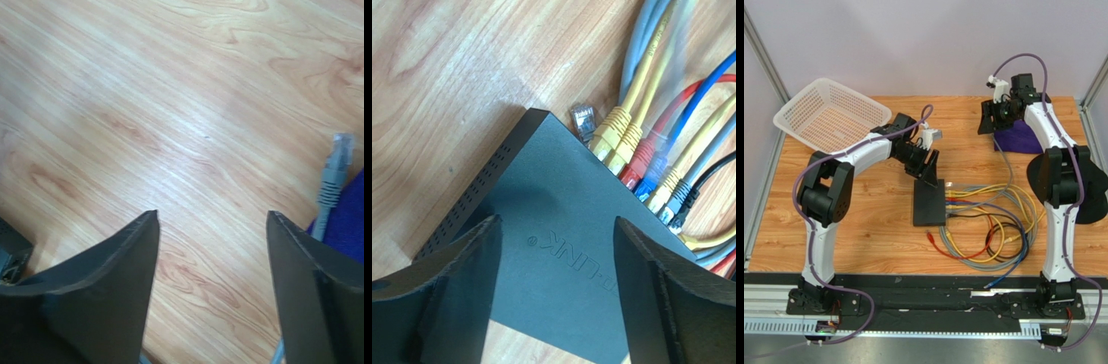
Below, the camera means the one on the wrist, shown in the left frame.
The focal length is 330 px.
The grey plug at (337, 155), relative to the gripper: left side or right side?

right

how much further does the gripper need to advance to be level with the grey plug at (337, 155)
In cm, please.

5.7 cm

